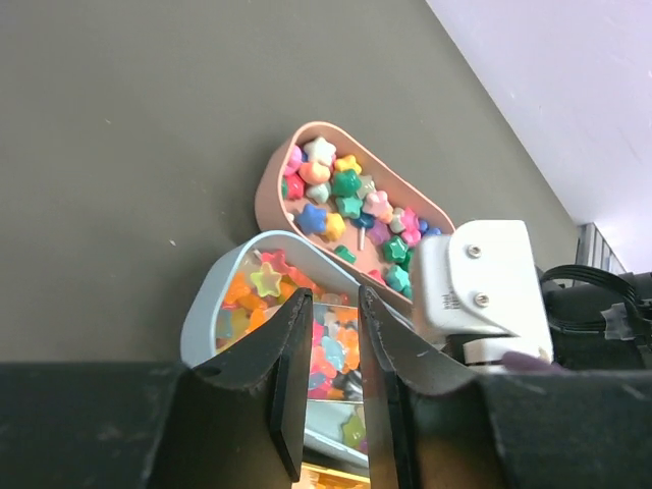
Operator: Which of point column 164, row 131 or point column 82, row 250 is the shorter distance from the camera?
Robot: It's point column 82, row 250.
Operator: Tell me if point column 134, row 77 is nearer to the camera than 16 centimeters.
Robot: no
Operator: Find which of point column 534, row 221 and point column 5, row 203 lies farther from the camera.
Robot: It's point column 534, row 221.
